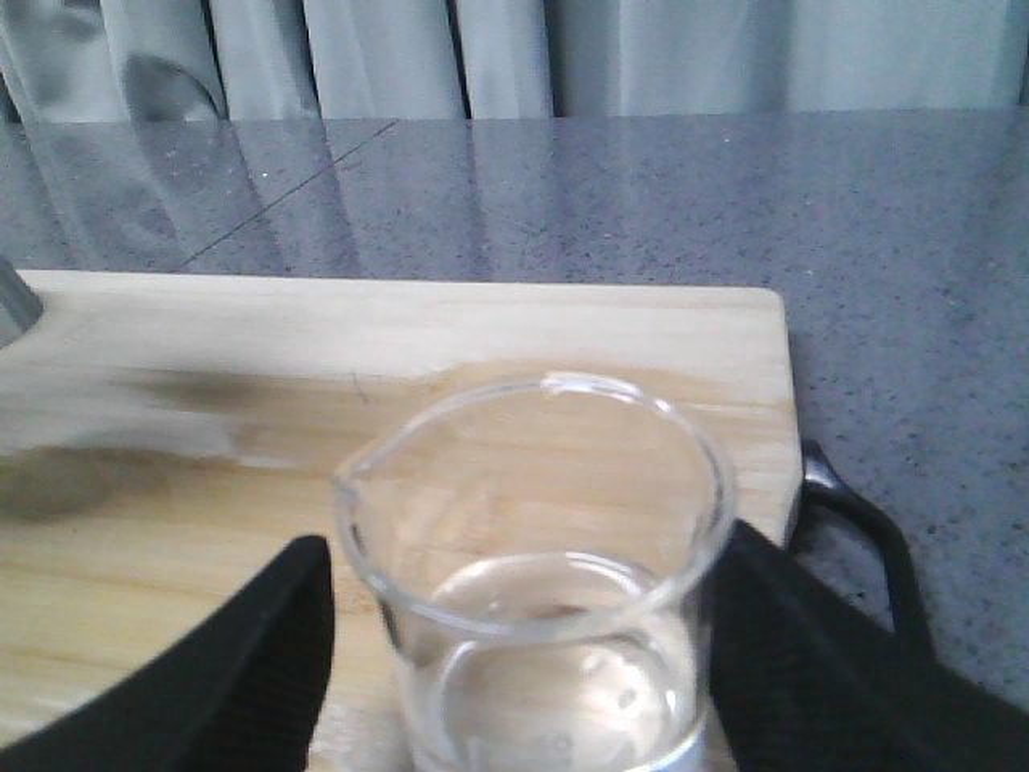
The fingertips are 51 millimetres off the countertop.
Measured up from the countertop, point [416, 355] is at 17 millimetres.
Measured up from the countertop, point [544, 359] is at 17 millimetres.
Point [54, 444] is 19 millimetres above the countertop.
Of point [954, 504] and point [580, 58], point [580, 58] is higher.
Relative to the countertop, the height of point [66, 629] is 18 millimetres.
